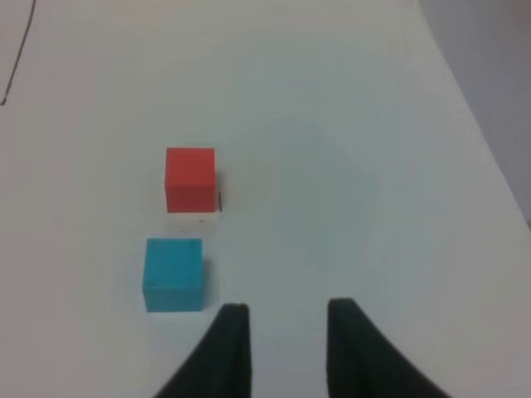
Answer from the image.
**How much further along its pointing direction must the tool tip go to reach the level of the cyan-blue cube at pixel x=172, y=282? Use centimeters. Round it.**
21 centimeters

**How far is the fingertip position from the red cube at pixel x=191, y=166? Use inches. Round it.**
12 inches

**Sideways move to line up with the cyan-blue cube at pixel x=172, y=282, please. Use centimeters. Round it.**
6 centimeters left

